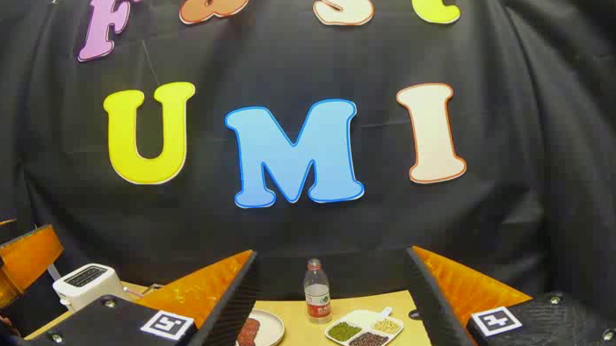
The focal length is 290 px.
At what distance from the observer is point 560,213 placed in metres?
0.54

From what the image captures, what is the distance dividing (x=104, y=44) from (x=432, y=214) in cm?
121.9

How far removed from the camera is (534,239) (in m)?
0.63

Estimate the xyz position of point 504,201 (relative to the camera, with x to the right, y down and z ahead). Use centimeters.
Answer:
(57.7, 11.8, 68.8)

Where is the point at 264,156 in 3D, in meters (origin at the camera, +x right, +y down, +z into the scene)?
(-0.112, -0.046, 0.728)

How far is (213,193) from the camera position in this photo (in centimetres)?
74.6

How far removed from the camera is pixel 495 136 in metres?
0.69

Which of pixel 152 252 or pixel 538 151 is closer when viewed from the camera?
pixel 538 151

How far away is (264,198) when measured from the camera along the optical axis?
739 mm

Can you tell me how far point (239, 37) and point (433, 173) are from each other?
0.70 metres

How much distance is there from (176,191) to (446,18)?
3.305ft

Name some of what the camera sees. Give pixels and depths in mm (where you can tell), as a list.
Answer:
- white toaster (90,284)
- small bottle (316,291): 638 mm

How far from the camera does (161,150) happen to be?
73.5 centimetres

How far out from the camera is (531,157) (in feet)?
2.11

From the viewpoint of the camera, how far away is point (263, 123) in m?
0.72

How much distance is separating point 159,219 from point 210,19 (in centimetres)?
69.3
